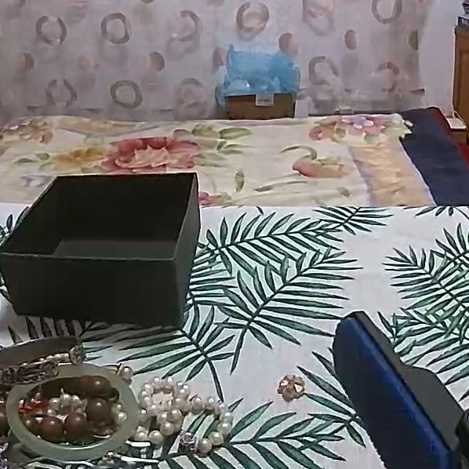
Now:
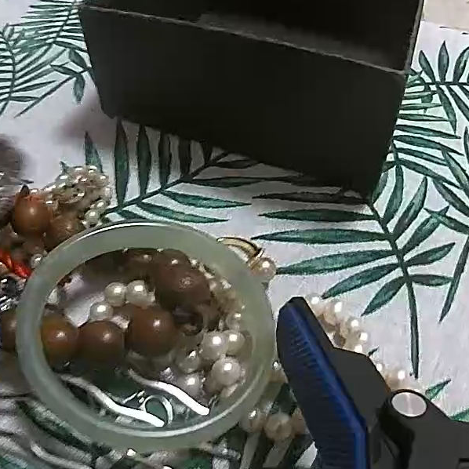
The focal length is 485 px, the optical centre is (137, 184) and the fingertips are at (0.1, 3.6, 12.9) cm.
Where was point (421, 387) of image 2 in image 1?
[225, 406]
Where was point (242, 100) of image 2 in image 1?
[94, 293]
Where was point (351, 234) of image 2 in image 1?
[172, 346]
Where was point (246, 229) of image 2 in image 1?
[113, 358]
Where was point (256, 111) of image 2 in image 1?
[103, 297]
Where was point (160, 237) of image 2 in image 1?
[68, 364]
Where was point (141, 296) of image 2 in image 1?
[69, 399]
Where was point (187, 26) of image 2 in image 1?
[56, 258]
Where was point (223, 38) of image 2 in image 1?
[77, 262]
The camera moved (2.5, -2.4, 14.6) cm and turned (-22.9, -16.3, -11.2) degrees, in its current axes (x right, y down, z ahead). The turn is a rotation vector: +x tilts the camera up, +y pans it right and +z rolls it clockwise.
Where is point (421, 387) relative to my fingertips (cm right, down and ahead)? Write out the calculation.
Match in image 1: (225, 406)
Lens distortion: significant, but it mostly cancels in the depth
Corrected for the turn = (225, 406) rotated by (22.9, 16.3, 11.2) degrees = (336, 233)
Shift in y = 233 - 387 = -154 px
Pixels from centre = 233 - 184 = 49 px
Depth = (focal length * move down - pixels from centre * move ahead) / shift = (485 * (-2.4) - 49 * 14.6) / (-154) = (-1164 - 715.4) / (-154) = -1879.4 / (-154) = 12.2 cm
Right of the camera ≈ 8.8 cm
Down from the camera ≈ 6.3 cm
From the fingertips = (right, down, depth) - fingertips = (8.8, 6.3, 12.2) - (0.1, 3.6, 12.9) = (8.7, 2.7, -0.7) cm
Would the fingertips close on that exact spot? no
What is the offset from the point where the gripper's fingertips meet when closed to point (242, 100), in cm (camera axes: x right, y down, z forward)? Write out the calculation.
Match in image 1: (94, 293)
Lens distortion: small
Corrected for the turn = (94, 293) rotated by (22.9, 16.3, 11.2) degrees = (233, 100)
Shift in x = 233 - 242 = -9 px, too small to triangulate
Estimated depth ≈ 17.4 cm
Right of the camera ≈ 3.9 cm
Down from the camera ≈ -3.1 cm
From the fingertips = (right, down, depth) - fingertips = (3.9, -3.1, 17.4) - (0.1, 3.6, 12.9) = (3.8, -6.7, 4.5) cm
Would the fingertips close on that exact spot? no
